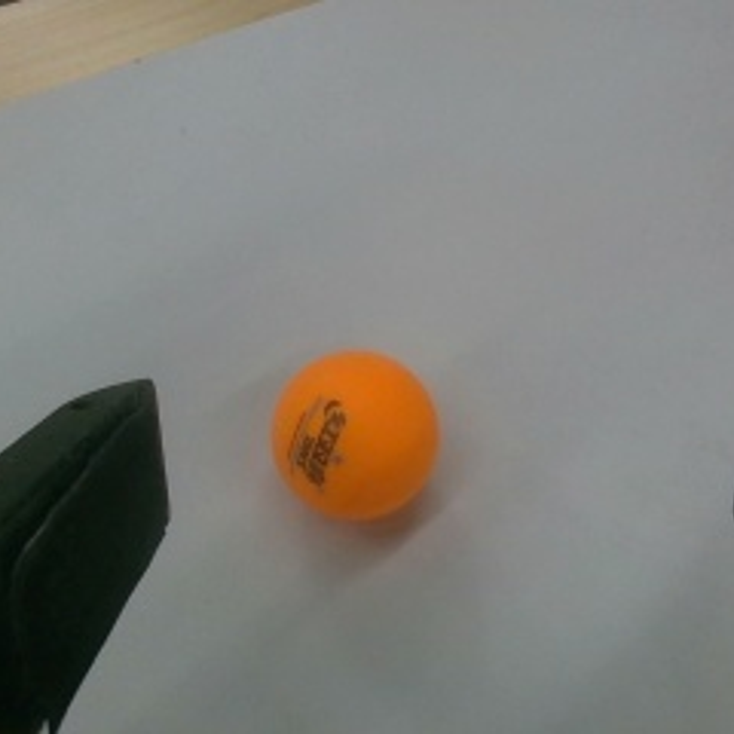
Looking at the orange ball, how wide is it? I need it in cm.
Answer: 3.7 cm
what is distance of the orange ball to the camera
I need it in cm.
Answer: 14.2 cm
